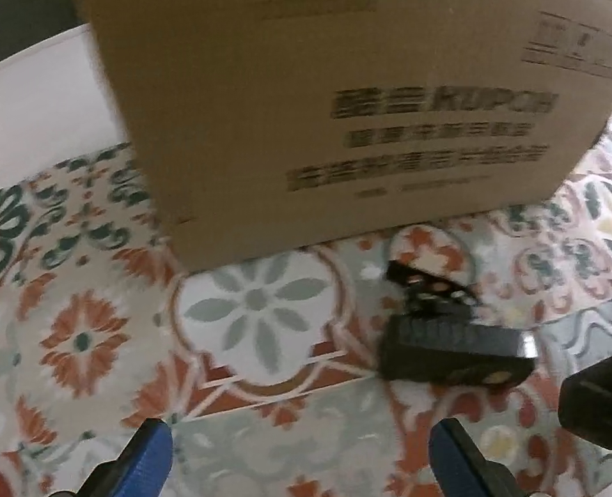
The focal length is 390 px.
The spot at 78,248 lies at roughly 0.202 meters from the camera.
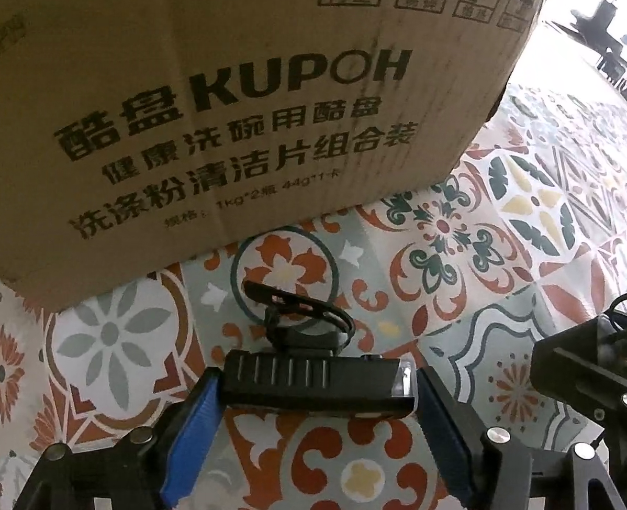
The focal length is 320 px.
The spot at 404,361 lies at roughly 0.111 meters from the camera.
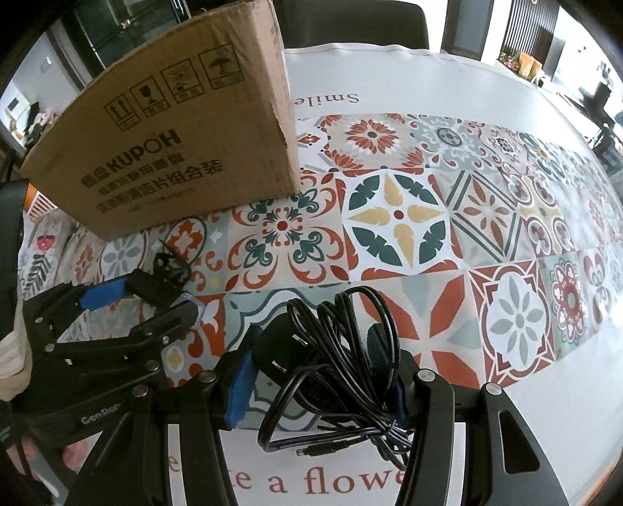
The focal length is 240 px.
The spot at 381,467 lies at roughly 0.116 meters from the camera.
